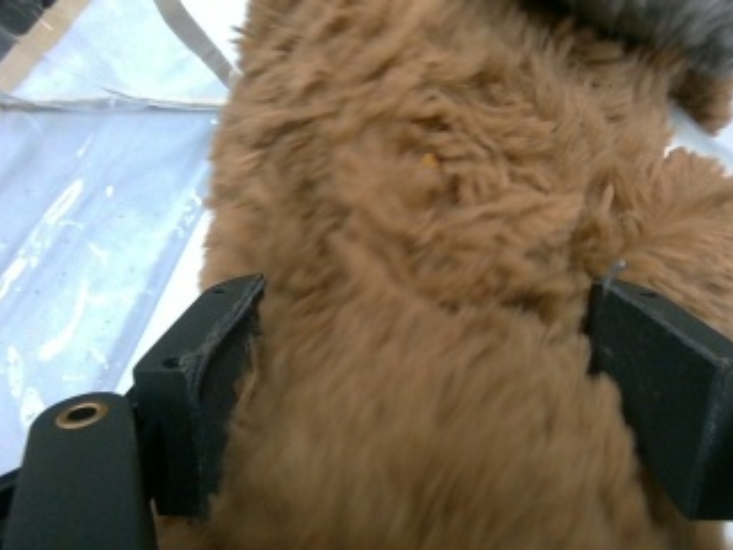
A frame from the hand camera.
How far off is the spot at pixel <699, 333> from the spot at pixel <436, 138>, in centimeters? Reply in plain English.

A straight line from the spot at pixel <436, 138> to the spot at pixel <699, 333> would be 5.7 centimeters long.

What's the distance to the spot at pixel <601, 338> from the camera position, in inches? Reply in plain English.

Seen from the camera, the spot at pixel <601, 338> lies at a depth of 3.6 inches.

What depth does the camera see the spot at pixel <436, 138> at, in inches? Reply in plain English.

The spot at pixel <436, 138> lies at roughly 3.9 inches from the camera.

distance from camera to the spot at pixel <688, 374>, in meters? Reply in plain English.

The spot at pixel <688, 374> has a depth from the camera of 0.070 meters.

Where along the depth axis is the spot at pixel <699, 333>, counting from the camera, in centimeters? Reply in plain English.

In this image, the depth of the spot at pixel <699, 333> is roughly 7.3 centimeters.

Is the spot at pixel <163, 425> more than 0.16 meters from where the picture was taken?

No

